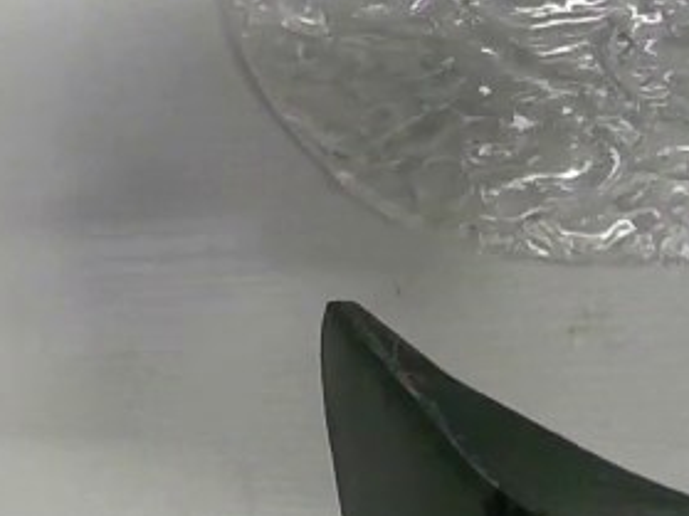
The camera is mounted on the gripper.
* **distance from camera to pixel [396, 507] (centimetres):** 10.1
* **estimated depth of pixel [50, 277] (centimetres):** 18.9
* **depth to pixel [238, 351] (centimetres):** 19.4
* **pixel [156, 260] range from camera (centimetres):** 18.6
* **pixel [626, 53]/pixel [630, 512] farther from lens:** pixel [626, 53]
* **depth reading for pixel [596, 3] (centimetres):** 16.2
